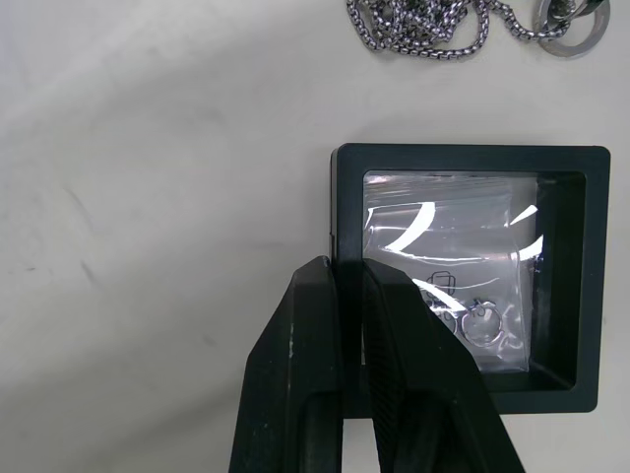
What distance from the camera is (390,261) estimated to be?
0.340 ft

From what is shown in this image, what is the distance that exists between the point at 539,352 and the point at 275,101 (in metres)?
0.098

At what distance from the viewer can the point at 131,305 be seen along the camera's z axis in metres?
0.108

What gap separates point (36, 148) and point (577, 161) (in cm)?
14.0

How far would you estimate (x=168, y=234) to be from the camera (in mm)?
107

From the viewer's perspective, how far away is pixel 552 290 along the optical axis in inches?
3.89

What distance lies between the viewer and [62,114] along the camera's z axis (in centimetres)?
10.4

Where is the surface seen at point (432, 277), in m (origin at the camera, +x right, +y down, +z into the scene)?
(0.032, 0.011, 0.103)

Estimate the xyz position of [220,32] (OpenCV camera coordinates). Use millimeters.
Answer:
(-26, -56, 104)

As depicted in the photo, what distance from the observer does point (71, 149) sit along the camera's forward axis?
105 mm

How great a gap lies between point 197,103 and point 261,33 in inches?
1.02

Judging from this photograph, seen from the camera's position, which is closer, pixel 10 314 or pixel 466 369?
pixel 466 369

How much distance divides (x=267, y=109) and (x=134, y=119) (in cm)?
3.7

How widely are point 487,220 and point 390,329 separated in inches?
1.98

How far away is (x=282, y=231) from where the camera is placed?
4.24 inches

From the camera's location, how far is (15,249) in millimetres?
106

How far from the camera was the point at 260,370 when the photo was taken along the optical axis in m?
0.064

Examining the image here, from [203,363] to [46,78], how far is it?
0.089m

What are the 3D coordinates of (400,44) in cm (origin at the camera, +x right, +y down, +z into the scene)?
(2.4, -5.3, 10.5)

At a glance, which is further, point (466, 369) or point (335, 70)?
point (335, 70)

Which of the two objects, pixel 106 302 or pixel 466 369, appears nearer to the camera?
pixel 466 369
